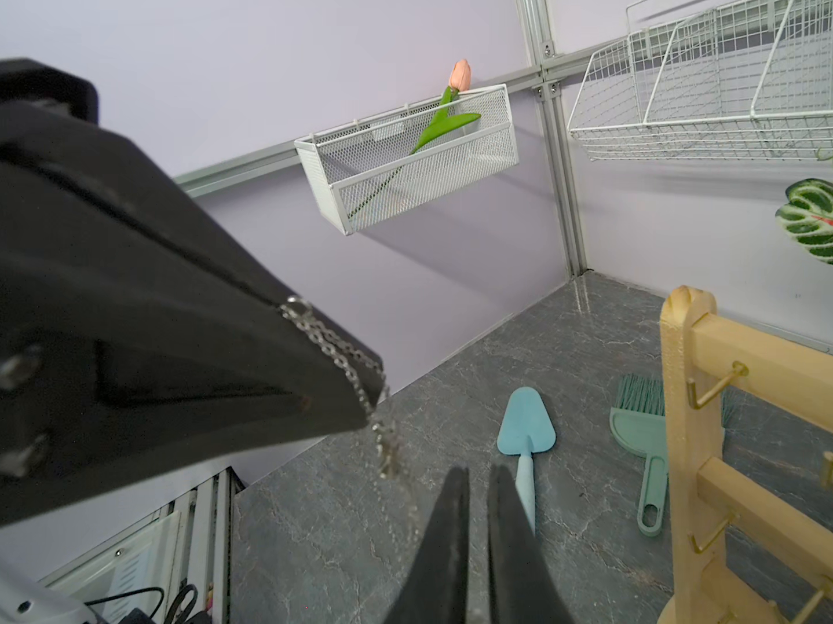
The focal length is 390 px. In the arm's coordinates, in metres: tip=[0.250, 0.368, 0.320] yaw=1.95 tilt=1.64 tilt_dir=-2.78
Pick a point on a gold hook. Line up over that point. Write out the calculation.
Gold hook: pixel (831, 470)
Spot straight below the gripper: below the picture
Offset right in the picture: about 0.101 m
Offset up in the picture: about 0.020 m
Picture right, in the arm's axes = (cos(yaw), sin(yaw)) = (cos(1.95), sin(1.95)) = (-0.370, 0.929)
Picture up, in the arm's axes = (-sin(yaw), cos(yaw)) = (-0.929, -0.370)
Move = offset right * picture right + offset up * picture up = 0.101 * (-0.370, 0.929) + 0.020 * (-0.929, -0.370) = (-0.056, 0.086) m
Target = tip + move = (0.250, 0.368) + (-0.056, 0.086) = (0.194, 0.454) m
Distance to move = sqrt((-0.056)^2 + 0.086^2) = 0.103 m
Already lined up (within 0.02 m)? 0.103 >= 0.02, so no
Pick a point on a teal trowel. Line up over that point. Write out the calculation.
Teal trowel: pixel (526, 436)
Spot straight below the gripper: below the picture
Offset right in the picture: about -0.016 m
Offset up in the picture: about 0.306 m
Picture right, in the arm's axes = (cos(yaw), sin(yaw)) = (cos(1.95), sin(1.95)) = (-0.370, 0.929)
Picture up, in the arm's axes = (-sin(yaw), cos(yaw)) = (-0.929, -0.370)
Move = offset right * picture right + offset up * picture up = -0.016 * (-0.370, 0.929) + 0.306 * (-0.929, -0.370) = (-0.278, -0.128) m
Target = tip + move = (0.250, 0.368) + (-0.278, -0.128) = (-0.028, 0.240) m
Distance to move = sqrt((-0.278)^2 + (-0.128)^2) = 0.306 m
Already lined up (within 0.02 m)? 0.306 >= 0.02, so no
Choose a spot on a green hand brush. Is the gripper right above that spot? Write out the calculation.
Green hand brush: pixel (638, 426)
Spot straight below the gripper: below the picture
Offset right in the picture: about 0.115 m
Offset up in the picture: about 0.290 m
Picture right, in the arm's axes = (cos(yaw), sin(yaw)) = (cos(1.95), sin(1.95)) = (-0.370, 0.929)
Picture up, in the arm's axes = (-sin(yaw), cos(yaw)) = (-0.929, -0.370)
Move = offset right * picture right + offset up * picture up = 0.115 * (-0.370, 0.929) + 0.290 * (-0.929, -0.370) = (-0.312, 0.000) m
Target = tip + move = (0.250, 0.368) + (-0.312, 0.000) = (-0.062, 0.368) m
Distance to move = sqrt((-0.312)^2 + 0.000^2) = 0.312 m
Lined up (within 0.02 m)? 0.312 >= 0.02, so no
